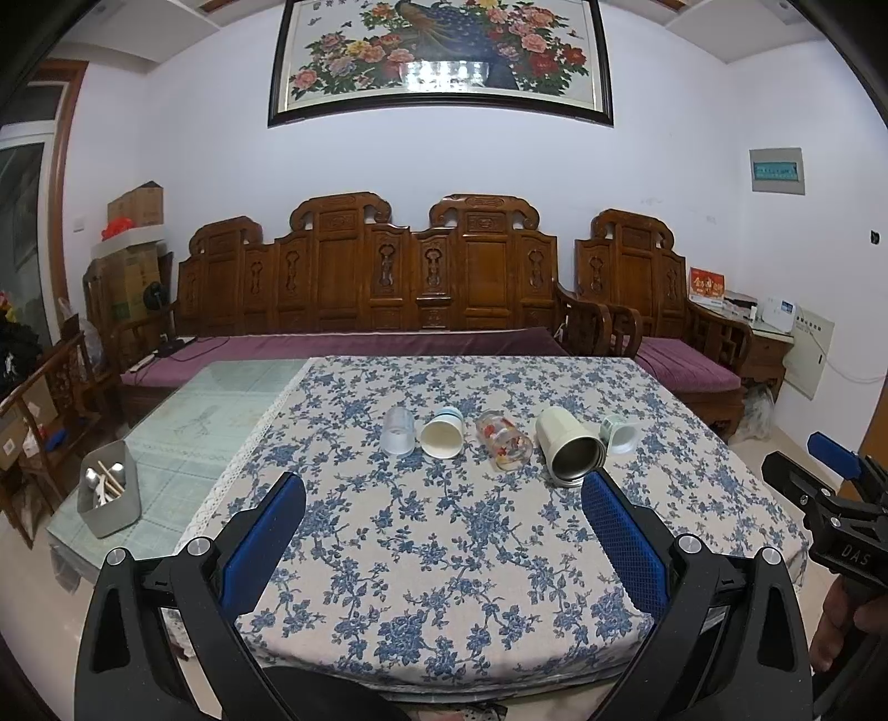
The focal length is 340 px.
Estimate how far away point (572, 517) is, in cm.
42.6
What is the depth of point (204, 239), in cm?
147.1
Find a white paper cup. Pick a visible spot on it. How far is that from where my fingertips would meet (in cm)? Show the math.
Where the fingertips would meet: at (442, 465), depth ≈ 13.1 cm
White paper cup: at (442, 434), depth ≈ 54.5 cm
Ahead = object depth - fingertip depth = 54.5 - 13.1 = 41.4 cm
Right of the fingertips ≈ -0.1 cm
Down from the fingertips ≈ 5.8 cm
Distance = √(ahead² + right² + down²) = √(41.4² + (-0.1)² + 5.8²) = 41.8 cm
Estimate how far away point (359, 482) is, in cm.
49.6
